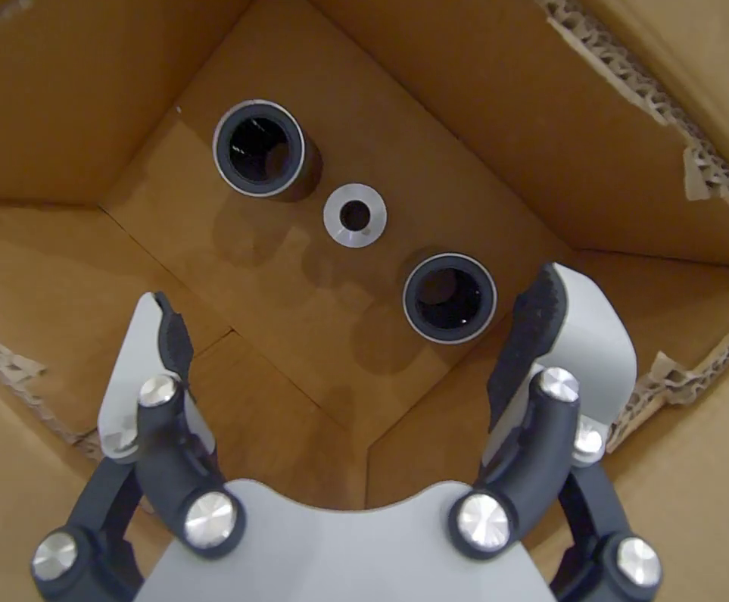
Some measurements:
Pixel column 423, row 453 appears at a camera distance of 8.9 in.
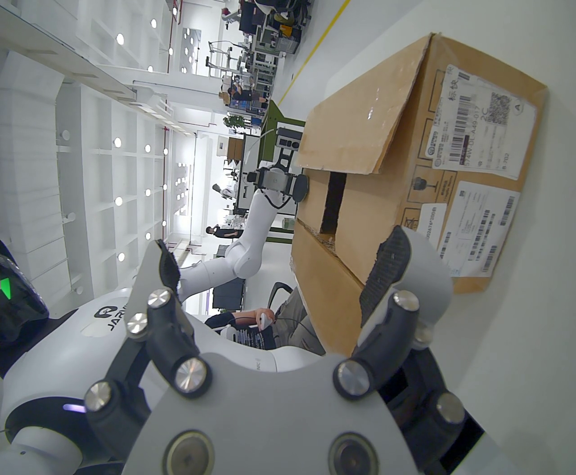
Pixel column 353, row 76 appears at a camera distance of 23.0 in.
